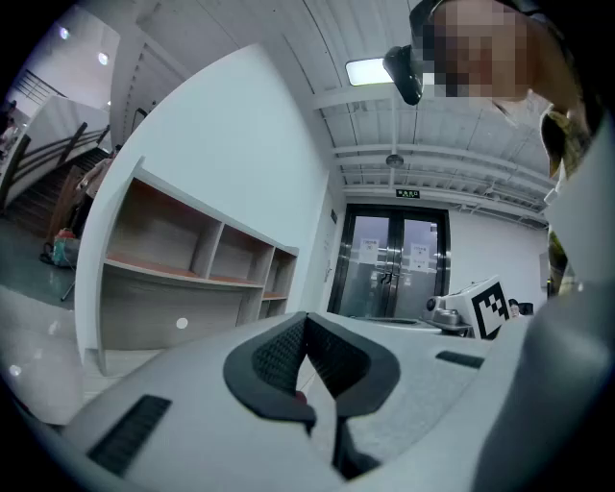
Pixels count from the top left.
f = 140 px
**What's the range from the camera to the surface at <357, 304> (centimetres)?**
Approximately 226.5 cm.

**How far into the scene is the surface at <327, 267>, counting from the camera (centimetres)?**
Approximately 211.0 cm.

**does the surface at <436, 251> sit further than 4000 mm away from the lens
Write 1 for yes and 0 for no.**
0

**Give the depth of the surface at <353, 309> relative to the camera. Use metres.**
Approximately 2.277 m.

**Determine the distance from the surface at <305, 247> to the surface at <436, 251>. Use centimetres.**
Approximately 227.7 cm.

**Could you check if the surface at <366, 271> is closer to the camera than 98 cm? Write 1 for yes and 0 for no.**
0

